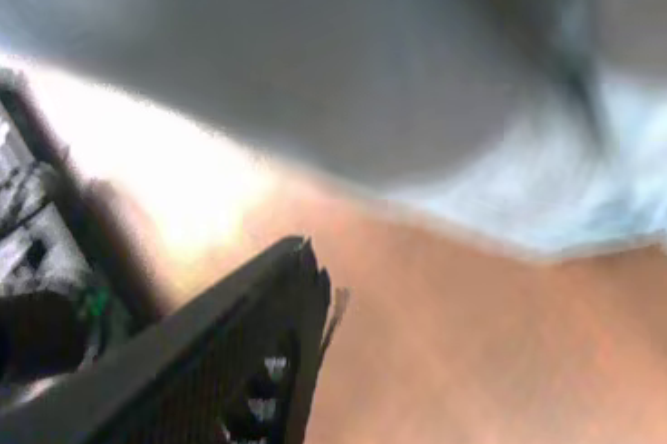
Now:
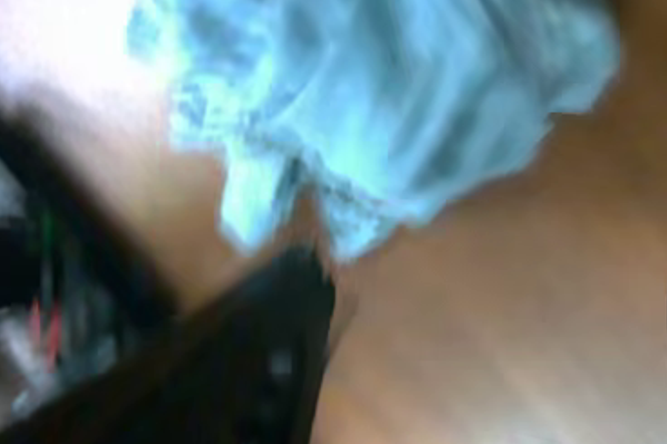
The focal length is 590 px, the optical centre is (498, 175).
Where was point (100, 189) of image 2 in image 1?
[149, 272]
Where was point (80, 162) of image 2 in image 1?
[136, 246]
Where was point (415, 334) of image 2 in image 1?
[419, 439]
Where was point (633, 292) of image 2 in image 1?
[630, 418]
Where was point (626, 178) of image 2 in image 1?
[627, 305]
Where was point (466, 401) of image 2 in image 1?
out of view
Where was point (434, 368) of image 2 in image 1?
out of view
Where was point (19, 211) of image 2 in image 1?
[75, 286]
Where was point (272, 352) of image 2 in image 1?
on the gripper
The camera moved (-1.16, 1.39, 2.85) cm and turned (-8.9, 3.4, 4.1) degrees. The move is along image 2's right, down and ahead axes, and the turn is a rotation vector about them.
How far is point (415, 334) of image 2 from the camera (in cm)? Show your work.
Match in image 1: (419, 439)
Lens distortion: small
Without the rotation = (419, 439) rotated by (8.9, -3.4, -4.1) degrees = (403, 343)
Parallax in x = 403 − 415 = -12 px
Pixels from centre = 403 − 498 = -95 px
Depth = (focal length × move right − pixels from centre × move ahead) / parallax = (590 × (-1.16) − (-95) × 2.85) / (-12) = (-684.4 − (-270.75)) / (-12) = -413.65 / (-12) = 34.5 cm
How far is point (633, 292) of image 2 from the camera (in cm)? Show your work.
Match in image 1: (630, 418)
Lens distortion: small
Without the rotation = (630, 418) rotated by (8.9, -3.4, -4.1) degrees = (601, 306)
Parallax in x = 601 − 633 = -32 px
Pixels from centre = 601 − 498 = 103 px
Depth = (focal length × move right − pixels from centre × move ahead) / parallax = (590 × (-1.16) − 103 × 2.85) / (-32) = (-684.4 − 293.55) / (-32) = -977.95 / (-32) = 30.6 cm
